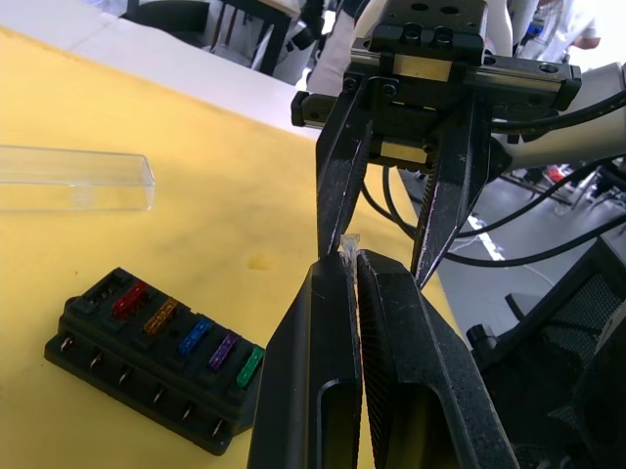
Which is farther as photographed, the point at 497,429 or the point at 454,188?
the point at 454,188

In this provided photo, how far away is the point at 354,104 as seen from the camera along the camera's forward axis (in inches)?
5.06

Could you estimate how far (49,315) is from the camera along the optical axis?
0.620 ft

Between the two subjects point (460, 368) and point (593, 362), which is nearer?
point (460, 368)

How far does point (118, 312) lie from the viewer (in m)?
0.17

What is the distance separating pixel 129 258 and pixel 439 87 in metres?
0.20

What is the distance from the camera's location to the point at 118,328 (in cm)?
16.5

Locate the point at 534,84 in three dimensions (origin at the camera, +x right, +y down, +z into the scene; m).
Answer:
(0.075, -0.051, 0.129)

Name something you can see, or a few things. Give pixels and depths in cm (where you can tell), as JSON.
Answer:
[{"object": "fuse box", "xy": [156, 357], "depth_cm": 16.3}, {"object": "clear cover", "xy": [72, 179]}]

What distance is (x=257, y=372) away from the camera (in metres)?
0.17

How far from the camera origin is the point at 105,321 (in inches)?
6.52

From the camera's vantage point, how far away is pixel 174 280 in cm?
23.1

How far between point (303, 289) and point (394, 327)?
0.067 ft

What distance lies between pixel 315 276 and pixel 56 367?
15.7 centimetres

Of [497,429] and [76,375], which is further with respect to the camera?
[76,375]

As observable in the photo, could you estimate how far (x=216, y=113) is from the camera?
17.05 inches

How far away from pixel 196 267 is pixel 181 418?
0.10 meters

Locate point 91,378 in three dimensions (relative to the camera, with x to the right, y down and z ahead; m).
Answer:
(-0.098, 0.064, 0.168)
